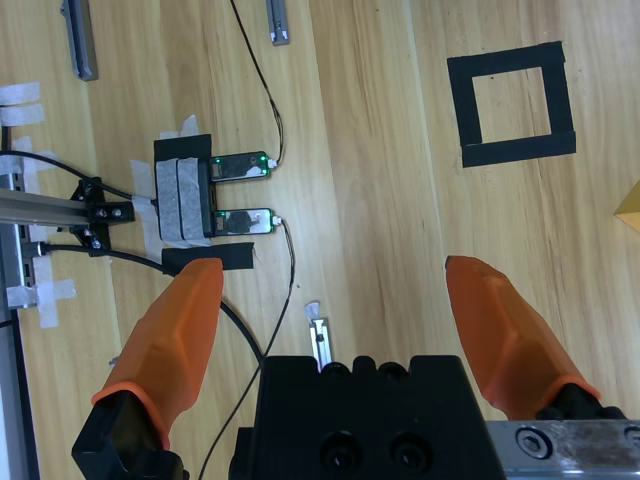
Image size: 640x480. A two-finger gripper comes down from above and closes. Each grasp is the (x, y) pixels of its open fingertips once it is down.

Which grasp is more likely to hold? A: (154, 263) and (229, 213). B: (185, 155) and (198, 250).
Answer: B

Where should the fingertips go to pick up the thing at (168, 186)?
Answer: [[215, 148], [224, 245]]

